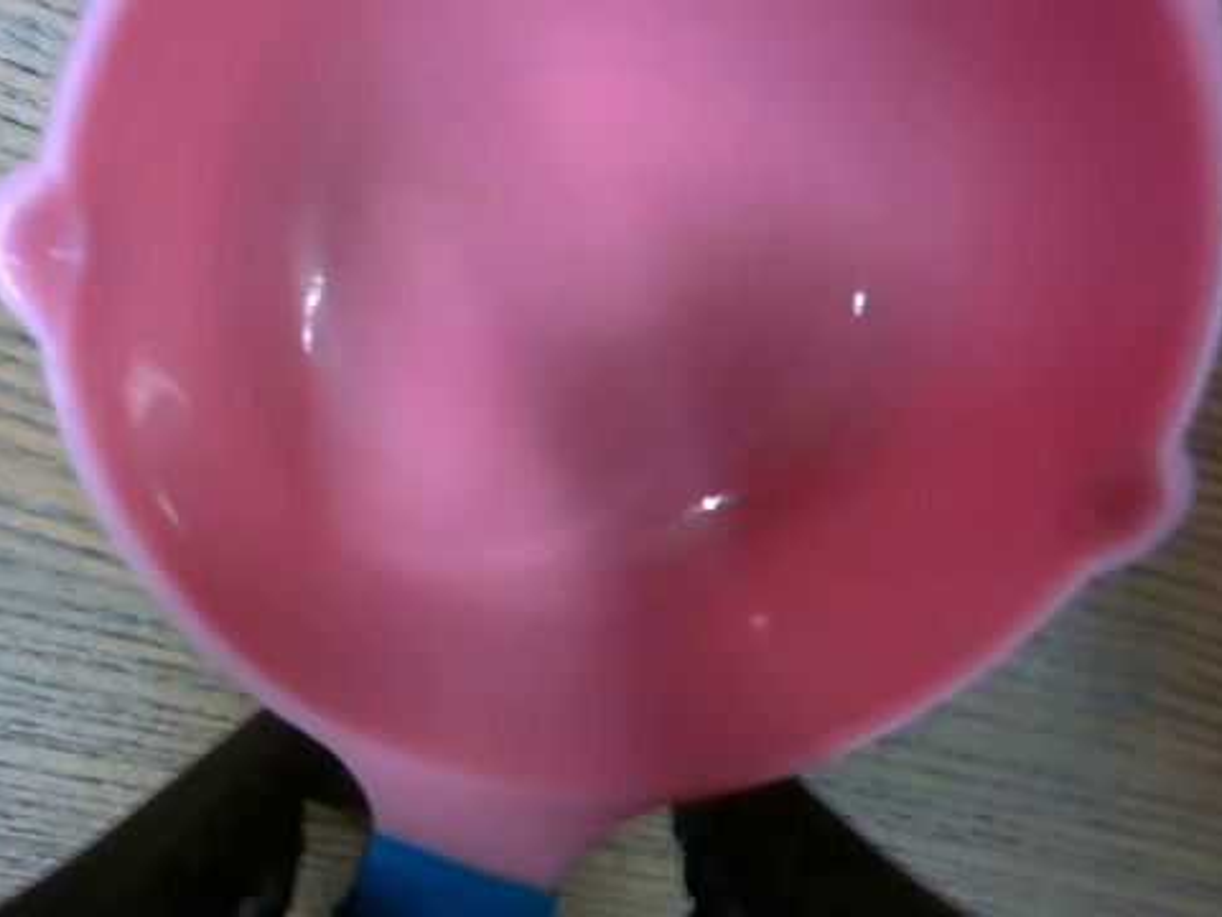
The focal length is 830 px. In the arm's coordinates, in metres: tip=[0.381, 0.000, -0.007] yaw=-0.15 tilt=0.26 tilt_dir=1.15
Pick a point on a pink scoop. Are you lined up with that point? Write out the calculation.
Pink scoop: pixel (632, 383)
Spot straight below the gripper: (498, 752)
Gap right in the picture ~ 0.014 m
Gap up in the picture ~ 0.043 m
Picture right, in the arm's axes = (cos(yaw), sin(yaw)) = (cos(-0.15), sin(-0.15)) = (0.989, -0.149)
Picture up, in the arm's axes = (-sin(yaw), cos(yaw)) = (0.149, 0.989)
Move = gap right * picture right + gap up * picture up = 0.014 * (0.989, -0.149) + 0.043 * (0.149, 0.989) = (0.020, 0.040) m
Target = tip + move = (0.381, 0.000) + (0.020, 0.040) = (0.401, 0.040) m
Length of the move = sqrt(0.020**2 + 0.040**2) = 0.045 m
Lined up (within 0.02 m)? 0.045 >= 0.02, so no
